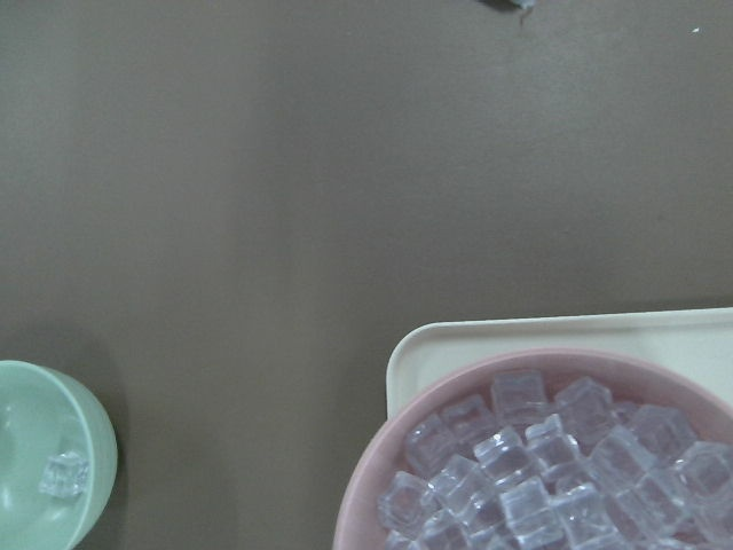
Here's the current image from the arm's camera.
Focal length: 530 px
Operator: Can you tell how far the surface at 493,335 is from the camera, in cm? No need to be exact. Reply in plain English.
Robot: Close to 33 cm.
Operator: From this vantage point, how far off is the surface at 665,312, in cm? No need to be exact. Reply in plain English.
Robot: Somewhere near 31 cm.
Operator: Estimate the true distance between the surface at 65,243 and the surface at 78,354. In cm, please. No need to be exact. Reply in plain English.
Robot: It comes to 9 cm.
